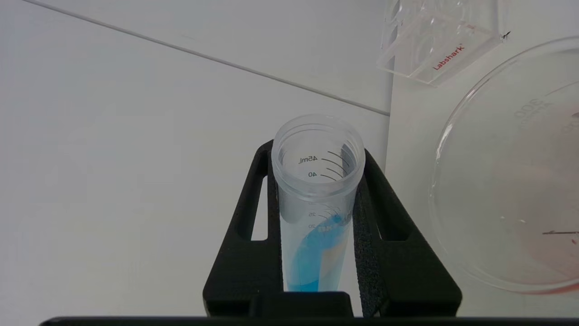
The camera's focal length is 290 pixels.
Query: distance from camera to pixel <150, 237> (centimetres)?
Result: 30.1 centimetres.
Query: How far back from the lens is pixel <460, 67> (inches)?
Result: 11.3 inches.
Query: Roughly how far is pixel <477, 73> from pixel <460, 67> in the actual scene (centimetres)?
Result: 2.0 centimetres.
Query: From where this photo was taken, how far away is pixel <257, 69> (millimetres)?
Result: 383 millimetres.
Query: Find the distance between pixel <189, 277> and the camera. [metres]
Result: 0.301 metres.
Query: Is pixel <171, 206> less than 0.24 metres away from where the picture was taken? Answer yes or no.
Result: No.
